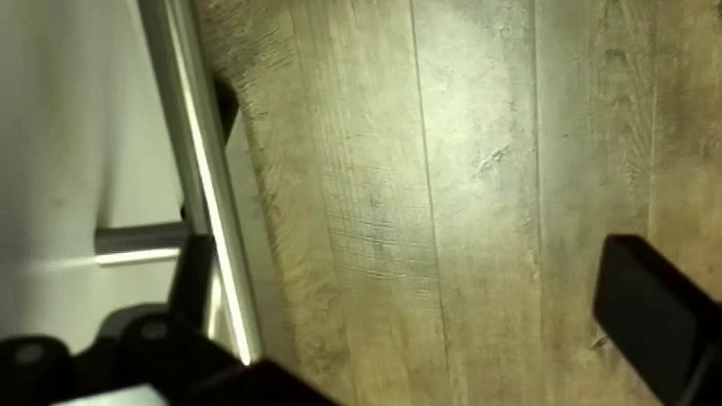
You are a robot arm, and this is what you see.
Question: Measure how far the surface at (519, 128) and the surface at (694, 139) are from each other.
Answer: 23.2 cm.

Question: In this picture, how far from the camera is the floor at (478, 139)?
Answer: 98.3 cm.

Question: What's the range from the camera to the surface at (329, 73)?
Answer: 93.0 cm.

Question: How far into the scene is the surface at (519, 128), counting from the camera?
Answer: 98.0 cm.

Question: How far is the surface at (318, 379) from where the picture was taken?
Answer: 114.5 cm.

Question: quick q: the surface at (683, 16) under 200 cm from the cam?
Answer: Yes.

